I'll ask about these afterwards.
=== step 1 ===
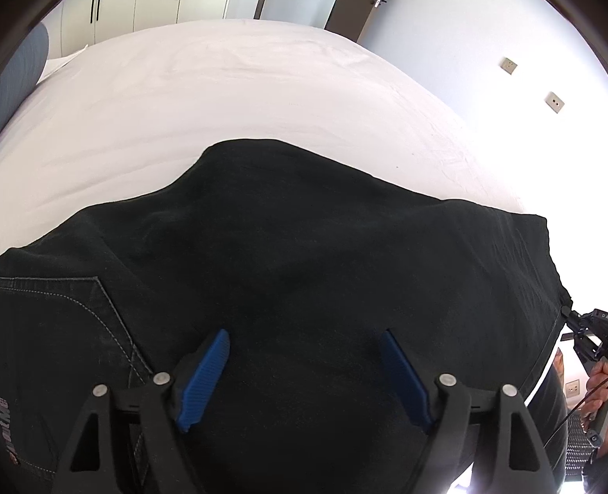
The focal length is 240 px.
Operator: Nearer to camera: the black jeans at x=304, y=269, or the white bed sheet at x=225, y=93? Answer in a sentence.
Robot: That would be the black jeans.
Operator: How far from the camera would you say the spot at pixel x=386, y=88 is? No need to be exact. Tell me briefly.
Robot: Roughly 44 centimetres from the viewpoint.
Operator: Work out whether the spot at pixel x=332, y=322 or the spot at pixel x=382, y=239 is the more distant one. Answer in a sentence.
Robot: I think the spot at pixel x=382, y=239.
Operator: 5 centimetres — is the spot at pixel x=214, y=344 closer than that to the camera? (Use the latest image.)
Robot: no
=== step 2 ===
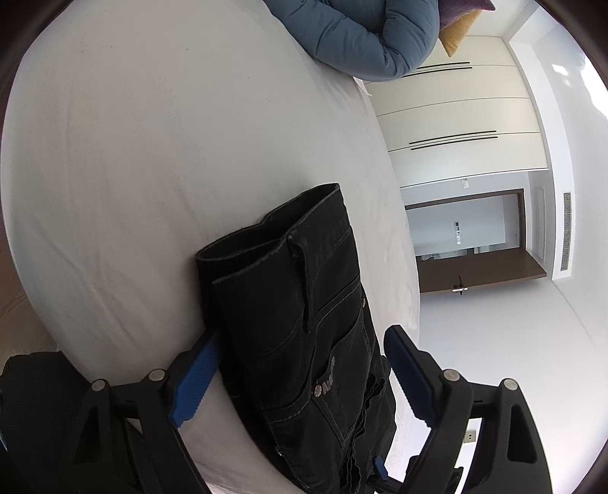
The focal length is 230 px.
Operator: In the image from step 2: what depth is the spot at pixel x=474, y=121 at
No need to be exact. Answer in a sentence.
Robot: That's 174 centimetres.
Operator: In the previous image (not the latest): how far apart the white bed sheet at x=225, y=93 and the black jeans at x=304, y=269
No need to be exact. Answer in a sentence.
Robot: It comes to 30 centimetres.
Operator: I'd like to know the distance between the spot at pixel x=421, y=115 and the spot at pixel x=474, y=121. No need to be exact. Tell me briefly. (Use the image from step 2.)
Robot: approx 67 centimetres
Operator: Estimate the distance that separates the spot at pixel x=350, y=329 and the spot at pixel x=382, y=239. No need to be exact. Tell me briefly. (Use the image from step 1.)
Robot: About 8 centimetres apart.
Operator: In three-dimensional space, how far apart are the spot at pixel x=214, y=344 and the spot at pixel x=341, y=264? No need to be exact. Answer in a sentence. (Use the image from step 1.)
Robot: It comes to 10 centimetres.
